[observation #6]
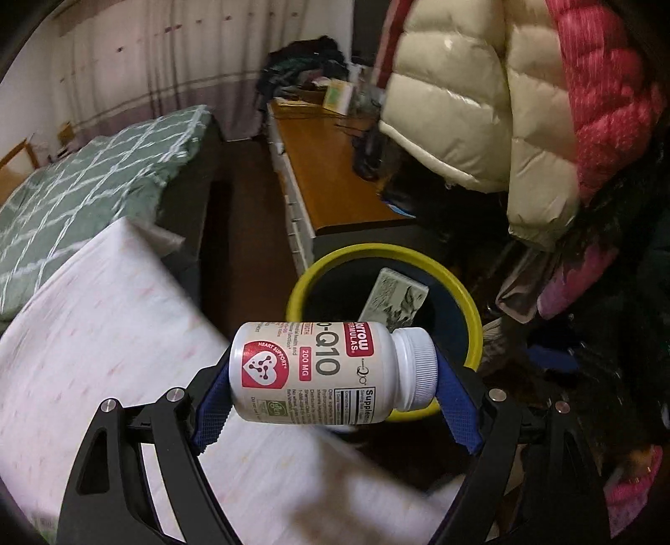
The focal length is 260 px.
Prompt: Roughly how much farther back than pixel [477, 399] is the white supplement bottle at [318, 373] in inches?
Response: 0.9

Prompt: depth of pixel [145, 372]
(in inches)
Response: 6.6

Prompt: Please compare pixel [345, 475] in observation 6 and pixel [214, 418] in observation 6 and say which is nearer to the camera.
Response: pixel [214, 418] in observation 6

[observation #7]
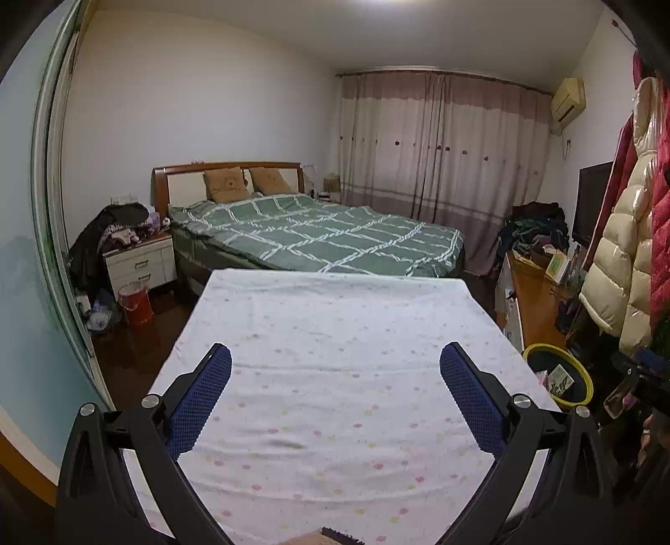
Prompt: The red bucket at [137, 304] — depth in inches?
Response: 53.5

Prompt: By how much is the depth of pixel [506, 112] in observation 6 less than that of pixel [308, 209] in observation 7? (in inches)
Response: 88.9

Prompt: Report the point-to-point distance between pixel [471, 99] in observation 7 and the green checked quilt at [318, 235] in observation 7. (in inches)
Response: 104.2

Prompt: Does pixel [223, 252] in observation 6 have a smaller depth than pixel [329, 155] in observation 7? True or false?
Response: true

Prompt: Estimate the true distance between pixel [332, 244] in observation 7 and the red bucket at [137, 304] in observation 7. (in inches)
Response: 54.4

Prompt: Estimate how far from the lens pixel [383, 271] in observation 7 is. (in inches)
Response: 45.2

